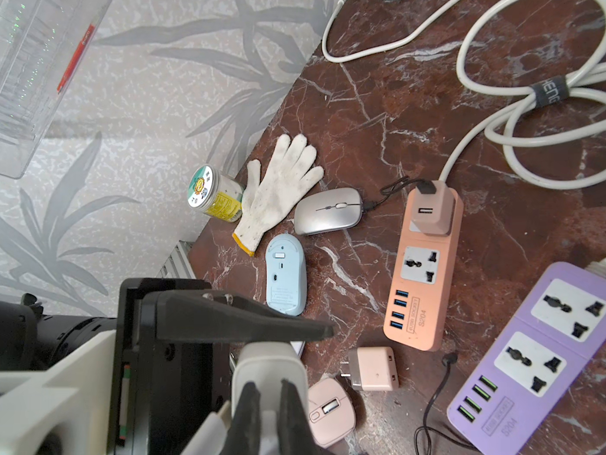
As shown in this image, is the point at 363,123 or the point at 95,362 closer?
the point at 95,362

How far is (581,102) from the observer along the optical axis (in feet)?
1.037

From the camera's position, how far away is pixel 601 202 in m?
0.288

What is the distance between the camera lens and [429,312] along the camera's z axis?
310mm

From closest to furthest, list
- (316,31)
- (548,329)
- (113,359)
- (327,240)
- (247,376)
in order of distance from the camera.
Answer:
1. (247,376)
2. (113,359)
3. (548,329)
4. (327,240)
5. (316,31)

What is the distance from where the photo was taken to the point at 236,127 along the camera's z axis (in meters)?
0.602

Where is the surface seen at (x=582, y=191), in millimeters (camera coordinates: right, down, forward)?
(249, -30, 297)

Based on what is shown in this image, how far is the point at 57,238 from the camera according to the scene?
0.508 m

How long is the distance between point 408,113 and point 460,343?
0.888 ft

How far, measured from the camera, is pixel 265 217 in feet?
1.656

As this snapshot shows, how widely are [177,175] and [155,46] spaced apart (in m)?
0.219

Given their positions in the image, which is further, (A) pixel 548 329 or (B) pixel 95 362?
(A) pixel 548 329

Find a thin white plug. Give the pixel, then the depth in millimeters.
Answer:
[267,439], 82 millimeters

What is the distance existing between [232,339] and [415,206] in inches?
9.10

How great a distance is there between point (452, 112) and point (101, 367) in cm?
42.1

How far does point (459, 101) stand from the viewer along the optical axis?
0.383 m

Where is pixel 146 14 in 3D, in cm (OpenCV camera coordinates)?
(-24.1, -30.6, 42.2)

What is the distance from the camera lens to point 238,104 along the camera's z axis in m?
0.579
